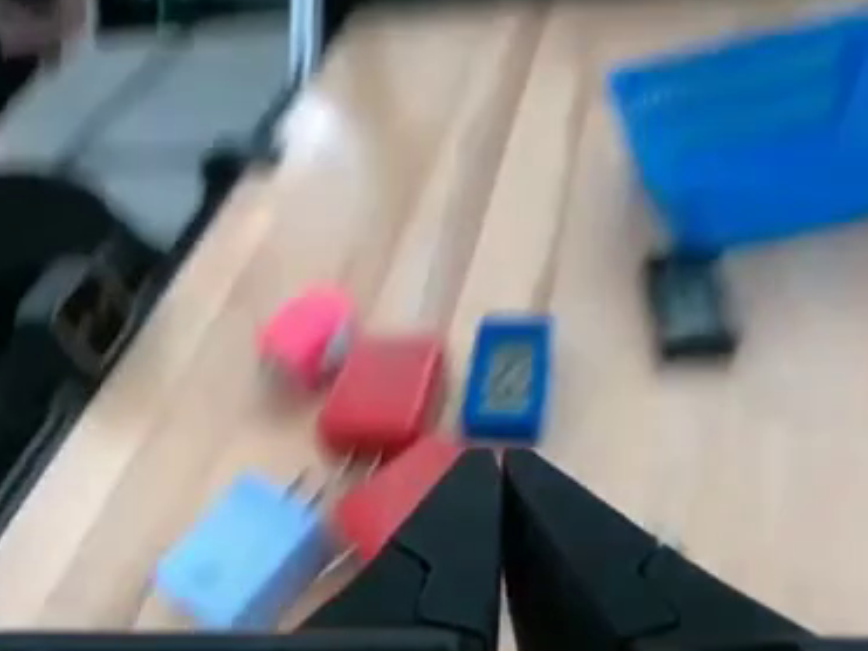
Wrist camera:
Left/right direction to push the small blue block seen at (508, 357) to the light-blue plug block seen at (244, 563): left.
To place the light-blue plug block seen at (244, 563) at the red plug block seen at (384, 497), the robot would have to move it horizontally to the right in the image.
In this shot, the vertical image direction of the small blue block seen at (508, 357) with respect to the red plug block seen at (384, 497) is up.
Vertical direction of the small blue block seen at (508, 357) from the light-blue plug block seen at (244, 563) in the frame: up
